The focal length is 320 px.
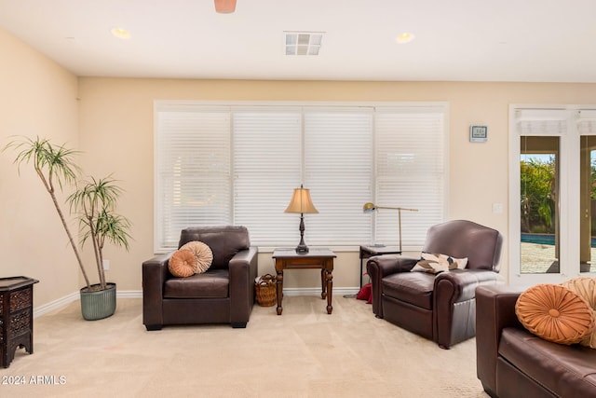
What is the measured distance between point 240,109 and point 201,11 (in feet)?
4.82

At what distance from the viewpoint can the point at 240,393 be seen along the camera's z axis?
6.52 feet

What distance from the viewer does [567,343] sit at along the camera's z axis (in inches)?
62.6

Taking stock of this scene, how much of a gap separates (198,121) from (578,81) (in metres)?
4.77

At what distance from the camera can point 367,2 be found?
96.7 inches

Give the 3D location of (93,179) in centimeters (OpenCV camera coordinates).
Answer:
(-245, -23, 389)

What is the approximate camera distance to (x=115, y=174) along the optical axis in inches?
155

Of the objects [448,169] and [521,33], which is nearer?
[521,33]

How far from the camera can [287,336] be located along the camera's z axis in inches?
110

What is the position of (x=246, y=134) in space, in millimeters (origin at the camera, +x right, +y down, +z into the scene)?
(-640, -795, 4020)

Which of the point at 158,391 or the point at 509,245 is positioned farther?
the point at 509,245

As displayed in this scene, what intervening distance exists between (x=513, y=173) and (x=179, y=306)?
4155mm

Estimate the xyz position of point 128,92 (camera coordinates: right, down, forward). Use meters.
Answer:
(-2.07, -1.29, 3.95)

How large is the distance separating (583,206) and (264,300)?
13.5 ft

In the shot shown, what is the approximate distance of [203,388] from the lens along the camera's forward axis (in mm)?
2047

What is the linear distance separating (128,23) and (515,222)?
471cm

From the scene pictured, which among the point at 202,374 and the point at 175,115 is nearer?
the point at 202,374

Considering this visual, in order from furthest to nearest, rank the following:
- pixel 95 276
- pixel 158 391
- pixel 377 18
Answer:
pixel 95 276 → pixel 377 18 → pixel 158 391

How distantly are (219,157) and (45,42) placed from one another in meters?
1.97

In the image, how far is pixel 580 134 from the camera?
411 cm

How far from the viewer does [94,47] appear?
10.4ft

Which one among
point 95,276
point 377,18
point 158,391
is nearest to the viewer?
point 158,391

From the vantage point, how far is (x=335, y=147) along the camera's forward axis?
405cm
